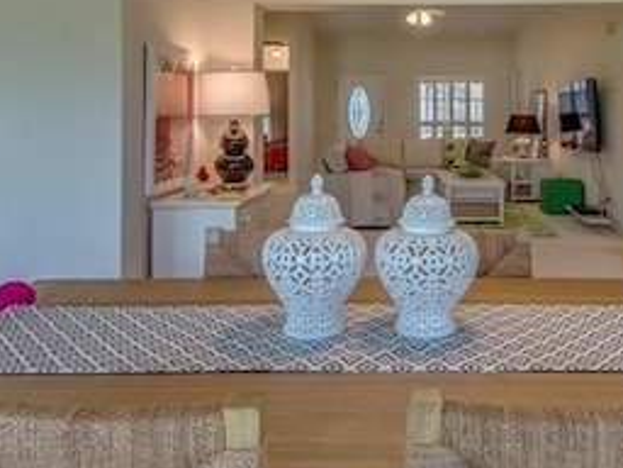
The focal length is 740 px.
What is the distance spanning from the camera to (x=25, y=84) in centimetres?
357

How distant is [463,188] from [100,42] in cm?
528

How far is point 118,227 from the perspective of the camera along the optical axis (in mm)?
3616

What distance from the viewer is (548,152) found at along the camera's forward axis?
33.6ft

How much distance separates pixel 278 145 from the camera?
929cm

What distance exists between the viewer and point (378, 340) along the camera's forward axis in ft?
5.26

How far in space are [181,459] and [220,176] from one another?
155 inches

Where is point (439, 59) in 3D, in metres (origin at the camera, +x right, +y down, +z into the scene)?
(2.13, -2.87, 11.90)

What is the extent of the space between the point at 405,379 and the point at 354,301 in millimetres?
598

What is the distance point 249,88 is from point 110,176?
4.02 feet

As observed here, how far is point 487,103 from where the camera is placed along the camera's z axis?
39.3ft

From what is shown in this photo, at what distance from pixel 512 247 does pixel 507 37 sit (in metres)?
10.3

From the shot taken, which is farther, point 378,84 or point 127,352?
point 378,84

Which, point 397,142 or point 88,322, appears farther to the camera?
point 397,142

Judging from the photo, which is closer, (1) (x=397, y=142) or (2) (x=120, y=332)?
(2) (x=120, y=332)

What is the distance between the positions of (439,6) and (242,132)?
5.33 ft

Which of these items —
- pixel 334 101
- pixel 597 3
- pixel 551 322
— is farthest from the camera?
pixel 334 101

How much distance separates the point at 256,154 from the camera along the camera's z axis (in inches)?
216

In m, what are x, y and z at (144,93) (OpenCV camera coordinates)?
(-0.82, -0.72, 3.83)

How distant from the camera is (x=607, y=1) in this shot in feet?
15.8

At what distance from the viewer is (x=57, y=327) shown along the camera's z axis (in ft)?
5.82

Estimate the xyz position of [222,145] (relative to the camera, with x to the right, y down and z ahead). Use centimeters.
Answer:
(-53, -56, 470)

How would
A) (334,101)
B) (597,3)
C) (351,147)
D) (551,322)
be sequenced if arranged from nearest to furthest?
(551,322)
(597,3)
(351,147)
(334,101)
